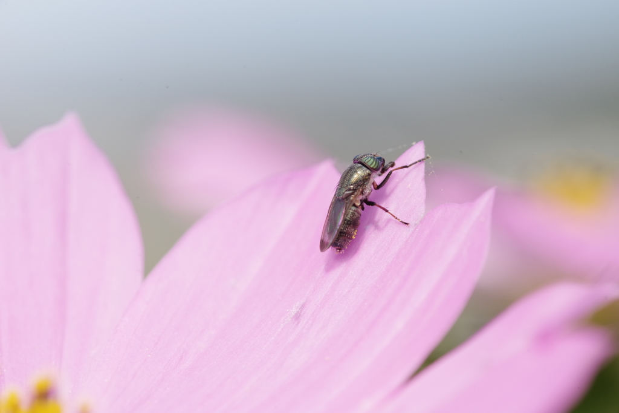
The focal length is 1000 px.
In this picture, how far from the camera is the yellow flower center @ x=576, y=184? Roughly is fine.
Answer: About 14 cm
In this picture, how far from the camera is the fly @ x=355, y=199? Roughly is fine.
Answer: About 8 cm
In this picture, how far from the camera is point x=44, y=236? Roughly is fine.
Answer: About 7 cm
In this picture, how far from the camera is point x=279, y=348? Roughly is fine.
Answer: About 6 cm
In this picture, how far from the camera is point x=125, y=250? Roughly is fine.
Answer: About 7 cm
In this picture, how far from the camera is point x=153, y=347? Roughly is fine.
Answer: About 7 cm
